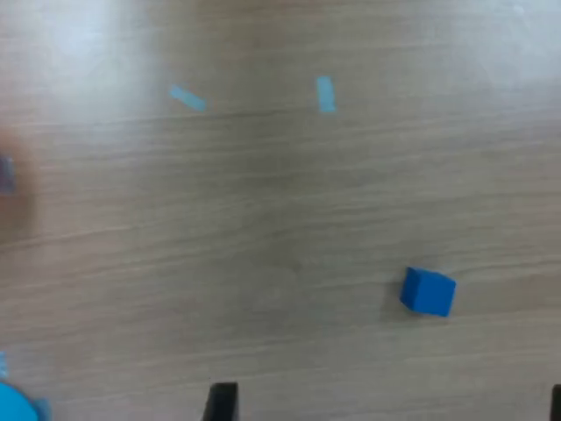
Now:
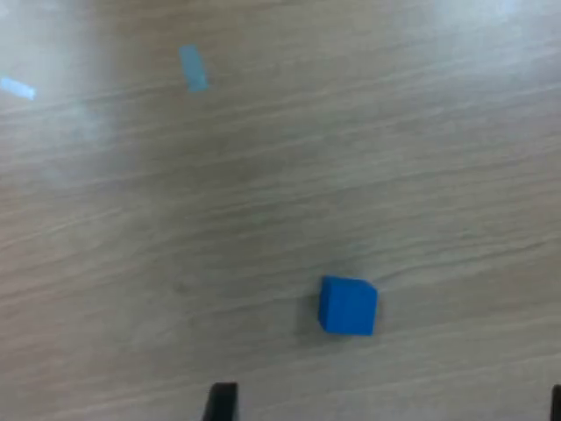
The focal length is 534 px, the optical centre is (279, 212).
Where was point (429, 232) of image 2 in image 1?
[495, 240]
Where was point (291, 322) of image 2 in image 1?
[379, 301]
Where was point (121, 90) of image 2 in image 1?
[269, 108]
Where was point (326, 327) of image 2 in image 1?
[412, 307]
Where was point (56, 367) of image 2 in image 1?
[195, 319]
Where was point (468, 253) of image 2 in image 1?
[525, 260]
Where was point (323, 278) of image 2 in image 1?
[408, 269]
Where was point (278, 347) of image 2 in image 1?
[367, 320]
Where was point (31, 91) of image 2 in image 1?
[202, 102]
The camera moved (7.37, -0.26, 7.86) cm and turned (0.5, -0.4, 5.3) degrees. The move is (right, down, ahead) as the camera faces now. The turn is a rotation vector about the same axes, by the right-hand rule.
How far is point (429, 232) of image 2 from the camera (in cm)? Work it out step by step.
Match in image 1: (495, 240)
Lens distortion: small
Without the rotation = (495, 240) rotated by (-0.5, 0.4, -5.3) degrees = (501, 224)
Disparity in x = 501 - 429 = 72 px
Pixels from centre = 501 - 279 = 222 px
Depth = (focal length * move right - pixels from centre * move ahead) / disparity = (534 * 7.37 - 222 * 7.86) / 72 = (3935.58 - 1744.92) / 72 = 2190.66 / 72 = 30.4 cm
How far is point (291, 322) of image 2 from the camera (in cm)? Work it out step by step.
Match in image 1: (379, 301)
Lens distortion: small
Without the rotation = (379, 301) rotated by (-0.5, 0.4, -5.3) degrees = (391, 296)
Disparity in x = 391 - 291 = 100 px
Pixels from centre = 391 - 279 = 112 px
Depth = (focal length * move right - pixels from centre * move ahead) / disparity = (534 * 7.37 - 112 * 7.86) / 100 = (3935.58 - 880.32) / 100 = 3055.26 / 100 = 30.6 cm
